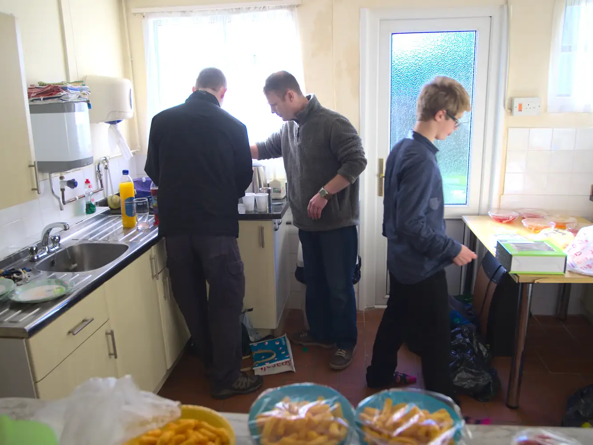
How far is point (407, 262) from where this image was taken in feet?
6.52

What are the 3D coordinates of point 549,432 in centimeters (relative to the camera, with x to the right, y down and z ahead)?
(51, 42, 96)

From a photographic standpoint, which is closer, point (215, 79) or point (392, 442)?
point (392, 442)

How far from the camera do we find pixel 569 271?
210 cm

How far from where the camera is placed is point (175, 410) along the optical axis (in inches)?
39.1

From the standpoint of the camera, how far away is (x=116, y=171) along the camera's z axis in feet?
9.95

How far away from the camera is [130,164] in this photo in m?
3.24

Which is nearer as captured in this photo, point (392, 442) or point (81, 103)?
point (392, 442)

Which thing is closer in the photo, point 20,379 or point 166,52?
point 20,379

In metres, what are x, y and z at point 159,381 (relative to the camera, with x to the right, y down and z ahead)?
(-0.68, 0.79, 2.41)

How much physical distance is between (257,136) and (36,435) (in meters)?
2.41

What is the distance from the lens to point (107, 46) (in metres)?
2.93

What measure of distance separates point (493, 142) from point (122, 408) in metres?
2.75

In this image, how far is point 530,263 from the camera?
6.67 ft

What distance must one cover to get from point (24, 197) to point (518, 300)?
82.8 inches

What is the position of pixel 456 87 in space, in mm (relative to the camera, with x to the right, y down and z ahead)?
(616, -518, 1849)

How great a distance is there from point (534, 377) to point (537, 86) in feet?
5.44

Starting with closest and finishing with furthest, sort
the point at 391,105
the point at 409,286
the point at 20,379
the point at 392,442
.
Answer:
the point at 392,442
the point at 20,379
the point at 409,286
the point at 391,105

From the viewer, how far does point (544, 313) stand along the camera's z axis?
127 inches

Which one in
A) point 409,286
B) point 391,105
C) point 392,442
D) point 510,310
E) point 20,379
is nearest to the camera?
point 392,442

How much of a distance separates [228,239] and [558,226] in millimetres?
1867

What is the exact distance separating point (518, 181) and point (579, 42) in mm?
841

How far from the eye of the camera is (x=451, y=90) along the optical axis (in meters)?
1.84
